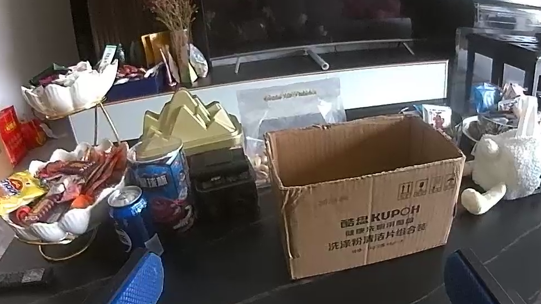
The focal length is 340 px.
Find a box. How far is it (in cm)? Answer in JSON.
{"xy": [363, 194], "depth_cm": 37.9}
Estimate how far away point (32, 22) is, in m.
2.20
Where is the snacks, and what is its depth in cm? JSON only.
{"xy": [58, 188], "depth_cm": 45.0}
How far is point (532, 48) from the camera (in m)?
1.55
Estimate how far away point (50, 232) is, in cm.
38.8
